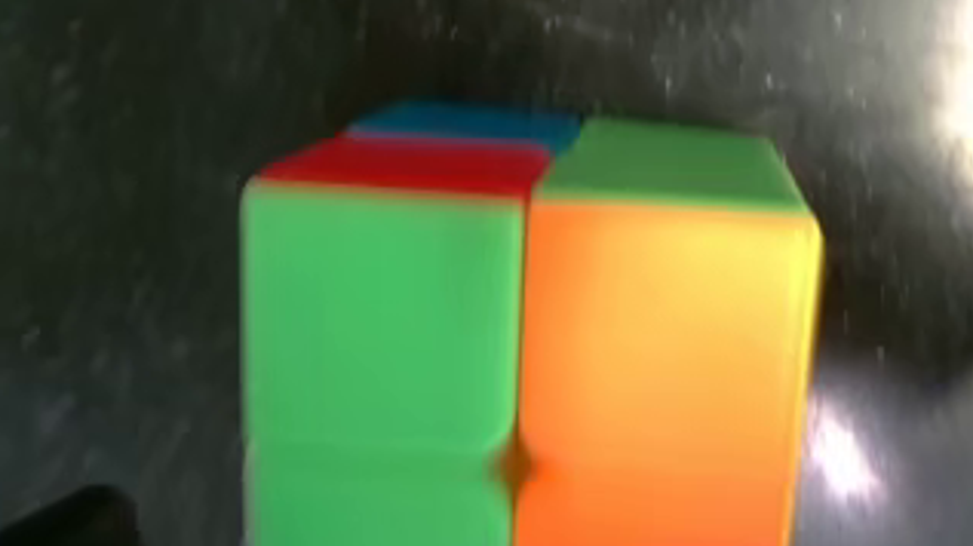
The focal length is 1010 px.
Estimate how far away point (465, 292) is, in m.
0.090
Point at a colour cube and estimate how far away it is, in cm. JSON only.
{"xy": [529, 277], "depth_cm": 9.0}
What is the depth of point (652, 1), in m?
0.132
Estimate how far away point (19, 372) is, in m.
0.146
